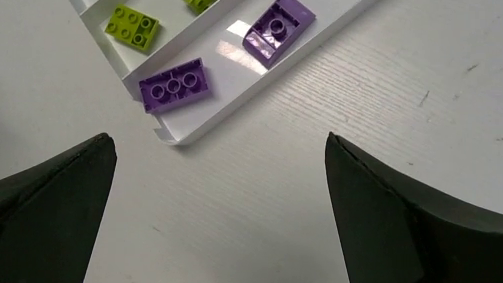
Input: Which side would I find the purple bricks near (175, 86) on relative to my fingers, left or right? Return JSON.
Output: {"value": "left"}
